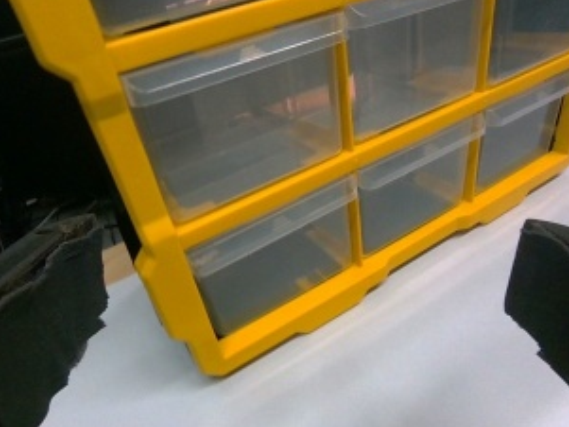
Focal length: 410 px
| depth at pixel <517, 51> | 30.5 centimetres |
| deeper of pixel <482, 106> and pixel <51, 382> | Pixel <482, 106> |
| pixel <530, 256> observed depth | 8.6 centimetres |
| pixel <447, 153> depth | 31.3 centimetres |
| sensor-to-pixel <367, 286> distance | 30.8 centimetres |
